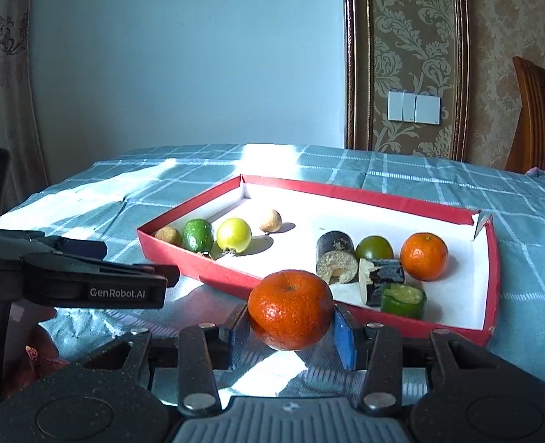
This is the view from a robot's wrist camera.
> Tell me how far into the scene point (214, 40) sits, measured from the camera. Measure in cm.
Somewhere near 84.9 cm.
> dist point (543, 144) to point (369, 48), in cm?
About 67.8 cm, straight-line.
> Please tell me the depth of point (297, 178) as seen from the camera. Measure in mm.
509 mm.
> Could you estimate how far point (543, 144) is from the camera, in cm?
71.3 cm or so.
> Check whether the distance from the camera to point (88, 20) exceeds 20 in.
yep
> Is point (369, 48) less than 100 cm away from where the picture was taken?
yep
